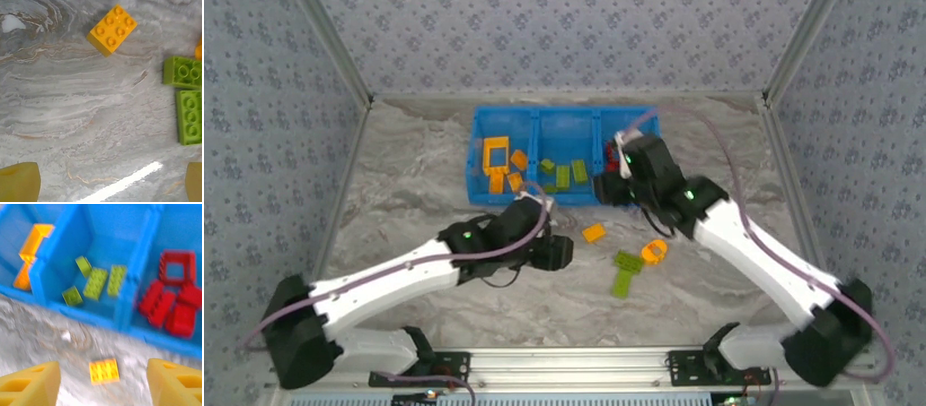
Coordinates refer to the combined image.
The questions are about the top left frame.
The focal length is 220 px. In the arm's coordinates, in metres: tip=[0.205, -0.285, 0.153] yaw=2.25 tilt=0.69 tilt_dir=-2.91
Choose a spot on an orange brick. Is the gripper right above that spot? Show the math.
Orange brick: at (112, 29)
Where the gripper would land: (65, 147)
Gap right in the image ≈ 0.042 m
Gap up in the image ≈ 0.122 m
Image right, in the arm's axes = (cos(yaw), sin(yaw)) = (cos(2.25), sin(2.25)) = (-0.628, 0.778)
Image up, in the arm's axes = (-sin(yaw), cos(yaw)) = (-0.778, -0.628)
Move = gap right · image right + gap up · image up = 0.042 · (-0.628, 0.778) + 0.122 · (-0.778, -0.628) = (-0.121, -0.044) m
Goal = tip + move = (0.205, -0.285) + (-0.121, -0.044) = (0.084, -0.329) m
Length of the move = √((-0.121)² + (-0.044)²) = 0.129 m
Lined up (within 0.02 m)? 0.129 ≥ 0.02, so no
